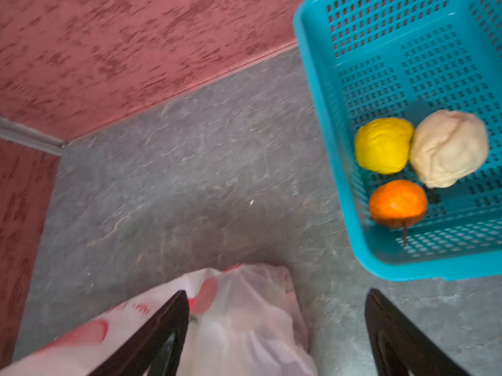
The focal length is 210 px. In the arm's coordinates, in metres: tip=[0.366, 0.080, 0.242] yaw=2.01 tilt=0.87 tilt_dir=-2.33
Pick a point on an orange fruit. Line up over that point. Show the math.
Orange fruit: pixel (397, 201)
Spot straight below the gripper: (336, 272)
Offset right in the image ~ 0.080 m
Offset up in the image ~ 0.072 m
Image right, in the arm's axes = (cos(yaw), sin(yaw)) = (cos(2.01), sin(2.01)) = (-0.425, 0.905)
Image up, in the arm's axes = (-sin(yaw), cos(yaw)) = (-0.905, -0.425)
Move = offset right * image right + offset up * image up = 0.080 * (-0.425, 0.905) + 0.072 * (-0.905, -0.425) = (-0.099, 0.042) m
Goal = tip + move = (0.366, 0.080) + (-0.099, 0.042) = (0.267, 0.122) m
Length of the move = sqrt((-0.099)**2 + 0.042**2) = 0.108 m
Lined up to begin with (within 0.02 m)? 0.108 >= 0.02, so no
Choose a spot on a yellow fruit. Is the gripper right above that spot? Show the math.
Yellow fruit: pixel (382, 138)
Spot straight below the gripper: (336, 272)
Offset right in the image ~ 0.077 m
Offset up in the image ~ 0.142 m
Image right, in the arm's axes = (cos(yaw), sin(yaw)) = (cos(2.01), sin(2.01)) = (-0.425, 0.905)
Image up, in the arm's axes = (-sin(yaw), cos(yaw)) = (-0.905, -0.425)
Move = offset right * image right + offset up * image up = 0.077 * (-0.425, 0.905) + 0.142 * (-0.905, -0.425) = (-0.161, 0.009) m
Goal = tip + move = (0.366, 0.080) + (-0.161, 0.009) = (0.205, 0.089) m
Length of the move = sqrt((-0.161)**2 + 0.009**2) = 0.161 m
Lined up (within 0.02 m)? 0.161 >= 0.02, so no
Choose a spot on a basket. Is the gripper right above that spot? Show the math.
Basket: pixel (406, 59)
Spot straight below the gripper: (336, 272)
Offset right in the image ~ 0.136 m
Offset up in the image ~ 0.291 m
Image right, in the arm's axes = (cos(yaw), sin(yaw)) = (cos(2.01), sin(2.01)) = (-0.425, 0.905)
Image up, in the arm's axes = (-sin(yaw), cos(yaw)) = (-0.905, -0.425)
Move = offset right * image right + offset up * image up = 0.136 * (-0.425, 0.905) + 0.291 * (-0.905, -0.425) = (-0.321, -0.001) m
Goal = tip + move = (0.366, 0.080) + (-0.321, -0.001) = (0.045, 0.079) m
Length of the move = sqrt((-0.321)**2 + (-0.001)**2) = 0.321 m
Lined up (within 0.02 m)? 0.321 >= 0.02, so no
